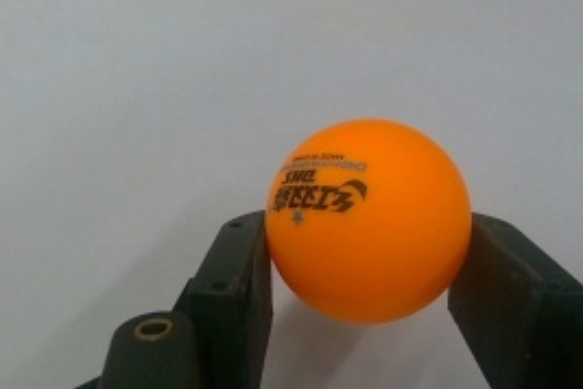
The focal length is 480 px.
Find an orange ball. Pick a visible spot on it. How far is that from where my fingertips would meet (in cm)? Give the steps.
Where the fingertips would meet: pixel (356, 253), depth ≈ 11.2 cm
Orange ball: pixel (367, 202), depth ≈ 6.9 cm
Forward = object depth - fingertip depth = 6.9 - 11.2 = -4.3 cm
Right of the fingertips ≈ -0.2 cm
Down from the fingertips ≈ -0.8 cm
Straight-line distance = √(forward² + right² + down²) = √((-4.3)² + (-0.2)² + (-0.8)²) = 4.4 cm
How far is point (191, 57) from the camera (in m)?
0.18
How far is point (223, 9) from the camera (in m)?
0.19
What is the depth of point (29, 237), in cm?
13.7
